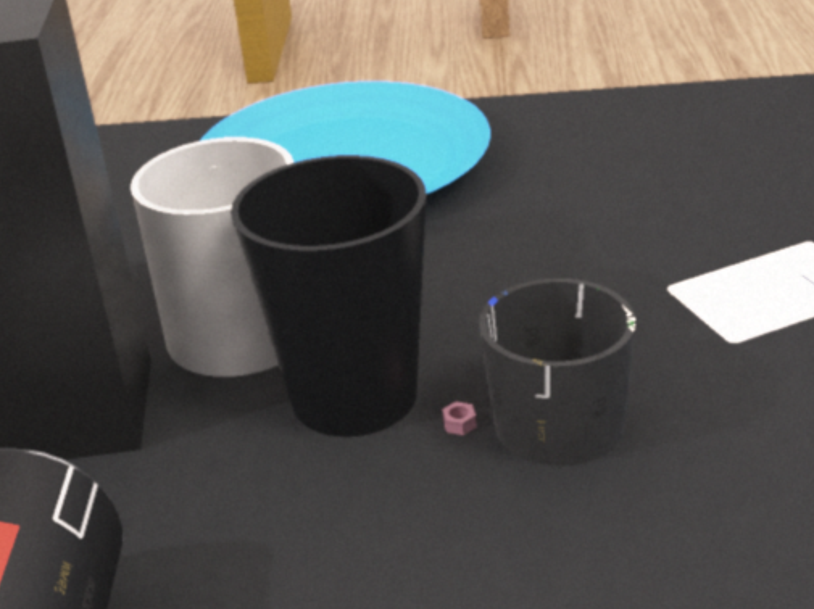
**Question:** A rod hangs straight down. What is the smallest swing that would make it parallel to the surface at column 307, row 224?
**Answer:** 7 deg

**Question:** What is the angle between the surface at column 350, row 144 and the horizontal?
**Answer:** 0 deg

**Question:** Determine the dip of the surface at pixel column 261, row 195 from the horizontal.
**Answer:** 83 deg

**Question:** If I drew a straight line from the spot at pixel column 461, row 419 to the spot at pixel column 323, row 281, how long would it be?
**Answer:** 9cm

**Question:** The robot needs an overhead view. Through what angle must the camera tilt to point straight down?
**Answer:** 57 deg

